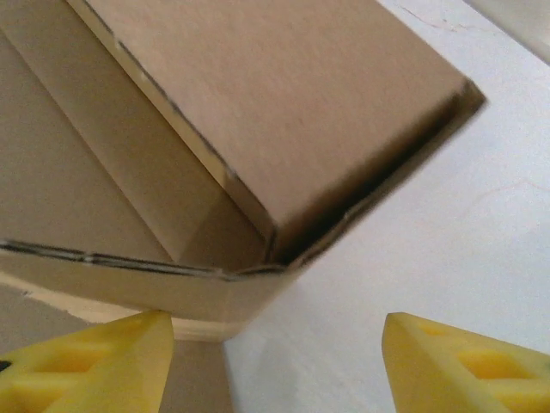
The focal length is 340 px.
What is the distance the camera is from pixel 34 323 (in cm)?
17.1

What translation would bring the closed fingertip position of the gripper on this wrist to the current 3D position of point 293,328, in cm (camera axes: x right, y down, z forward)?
(1.0, 3.5, 9.7)

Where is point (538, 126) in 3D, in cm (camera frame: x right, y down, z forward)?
(22.6, -6.8, 28.5)

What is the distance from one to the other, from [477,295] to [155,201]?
0.212 m

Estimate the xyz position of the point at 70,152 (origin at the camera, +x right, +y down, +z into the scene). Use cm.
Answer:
(-12.8, -3.4, 21.1)

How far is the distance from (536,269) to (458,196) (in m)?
0.070

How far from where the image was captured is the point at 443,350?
6.9cm

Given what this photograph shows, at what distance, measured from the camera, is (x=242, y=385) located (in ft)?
0.576

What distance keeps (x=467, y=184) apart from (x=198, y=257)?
0.201m

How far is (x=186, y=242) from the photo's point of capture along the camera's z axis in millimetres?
196

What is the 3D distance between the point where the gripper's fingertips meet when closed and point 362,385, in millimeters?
121

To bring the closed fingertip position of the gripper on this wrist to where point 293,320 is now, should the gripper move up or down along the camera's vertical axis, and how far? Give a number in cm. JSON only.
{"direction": "down", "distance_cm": 3.1}

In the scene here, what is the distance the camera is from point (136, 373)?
72 millimetres

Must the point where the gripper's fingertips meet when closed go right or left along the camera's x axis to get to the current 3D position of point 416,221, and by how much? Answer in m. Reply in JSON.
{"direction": "right", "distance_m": 0.096}

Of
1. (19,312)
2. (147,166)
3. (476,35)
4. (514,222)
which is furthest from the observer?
(476,35)

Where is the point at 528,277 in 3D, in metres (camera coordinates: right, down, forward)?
(0.173, 0.048, 0.227)

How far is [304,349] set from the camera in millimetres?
187

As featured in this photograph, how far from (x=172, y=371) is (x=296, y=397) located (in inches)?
2.62

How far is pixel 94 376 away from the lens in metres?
0.059

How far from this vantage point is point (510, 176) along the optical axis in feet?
0.849

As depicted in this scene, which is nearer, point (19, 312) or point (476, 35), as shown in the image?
point (19, 312)

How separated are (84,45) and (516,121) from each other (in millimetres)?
348

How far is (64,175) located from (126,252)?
6.5cm

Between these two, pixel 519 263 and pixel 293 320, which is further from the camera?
pixel 519 263

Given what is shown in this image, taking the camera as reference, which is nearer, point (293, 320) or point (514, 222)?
point (293, 320)

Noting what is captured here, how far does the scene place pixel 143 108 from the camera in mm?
230

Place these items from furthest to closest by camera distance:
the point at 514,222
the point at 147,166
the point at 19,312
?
the point at 514,222, the point at 147,166, the point at 19,312
